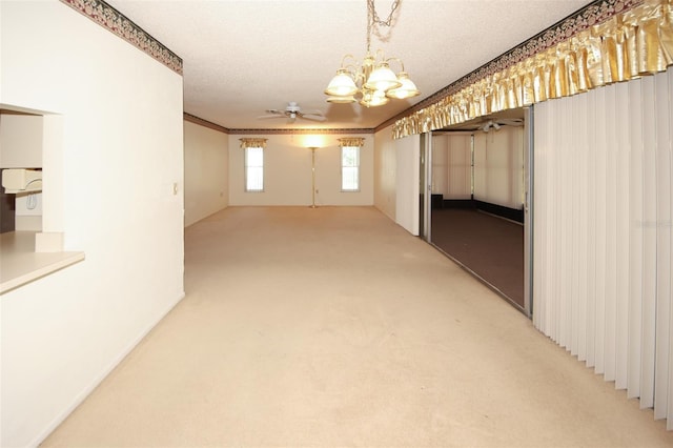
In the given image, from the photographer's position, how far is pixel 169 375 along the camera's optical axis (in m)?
2.54

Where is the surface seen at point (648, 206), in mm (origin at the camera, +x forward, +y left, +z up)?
(2164, -1697, 94)

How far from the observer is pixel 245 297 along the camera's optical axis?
162 inches

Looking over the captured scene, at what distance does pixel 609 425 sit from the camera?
2031mm

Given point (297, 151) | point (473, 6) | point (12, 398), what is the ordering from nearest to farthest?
point (12, 398), point (473, 6), point (297, 151)

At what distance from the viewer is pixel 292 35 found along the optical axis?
3.47m

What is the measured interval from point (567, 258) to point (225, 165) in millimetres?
11078

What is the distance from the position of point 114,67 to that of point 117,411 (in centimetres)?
220

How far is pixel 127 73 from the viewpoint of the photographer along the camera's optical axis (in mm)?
2926

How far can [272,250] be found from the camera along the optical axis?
21.0ft

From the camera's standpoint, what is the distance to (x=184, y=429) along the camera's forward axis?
2.01 m

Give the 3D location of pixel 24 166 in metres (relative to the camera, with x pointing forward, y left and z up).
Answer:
(2.42, 1.90, 0.35)

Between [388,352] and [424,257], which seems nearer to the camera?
[388,352]

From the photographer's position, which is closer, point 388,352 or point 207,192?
point 388,352

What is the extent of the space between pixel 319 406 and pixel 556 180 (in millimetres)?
2351

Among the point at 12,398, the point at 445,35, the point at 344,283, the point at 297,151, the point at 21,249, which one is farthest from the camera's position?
the point at 297,151

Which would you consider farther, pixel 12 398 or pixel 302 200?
pixel 302 200

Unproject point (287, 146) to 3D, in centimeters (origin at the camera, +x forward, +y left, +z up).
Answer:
(1277, 157, 248)

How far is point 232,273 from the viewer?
501cm

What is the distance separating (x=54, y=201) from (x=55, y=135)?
0.37 metres

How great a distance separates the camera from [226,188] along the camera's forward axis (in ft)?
41.8

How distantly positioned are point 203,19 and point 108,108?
103cm

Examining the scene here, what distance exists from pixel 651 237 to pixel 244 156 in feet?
38.9
